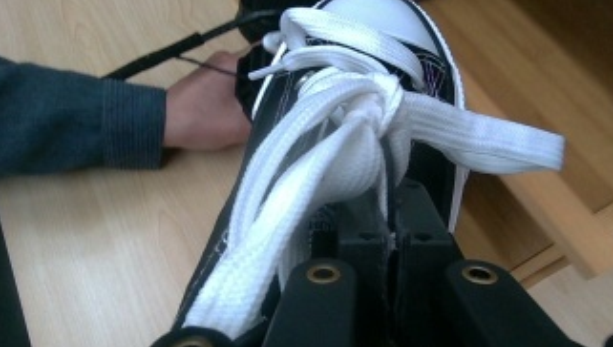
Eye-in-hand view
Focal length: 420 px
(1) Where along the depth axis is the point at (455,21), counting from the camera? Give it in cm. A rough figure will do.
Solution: 25 cm or so.
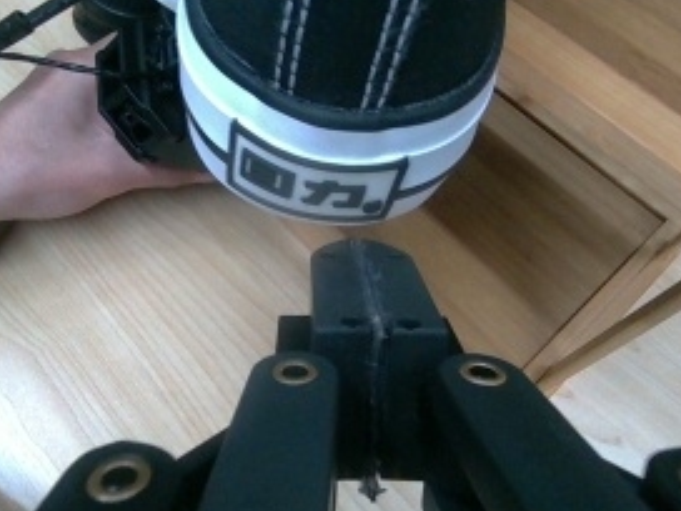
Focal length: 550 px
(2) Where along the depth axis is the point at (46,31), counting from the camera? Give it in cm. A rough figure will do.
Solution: 40 cm or so.
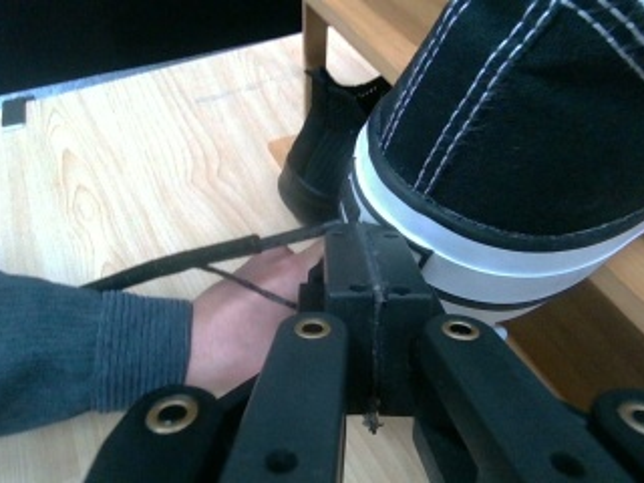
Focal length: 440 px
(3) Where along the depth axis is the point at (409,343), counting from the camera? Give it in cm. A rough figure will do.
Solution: 8 cm or so.
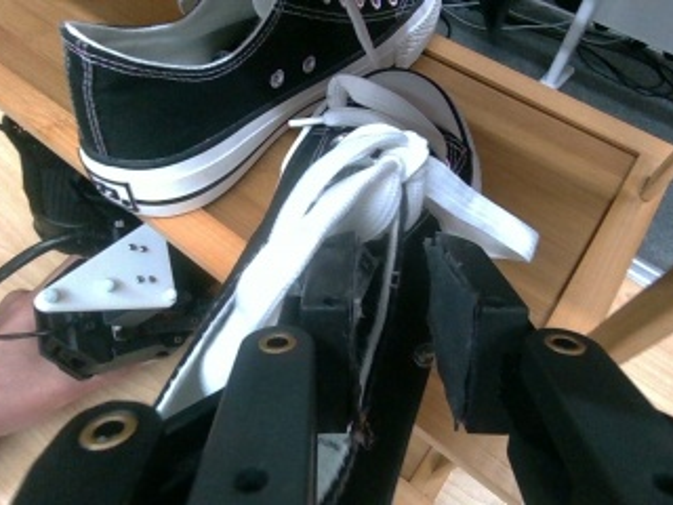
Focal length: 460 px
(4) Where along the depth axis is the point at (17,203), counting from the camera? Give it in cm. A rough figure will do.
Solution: 45 cm or so.
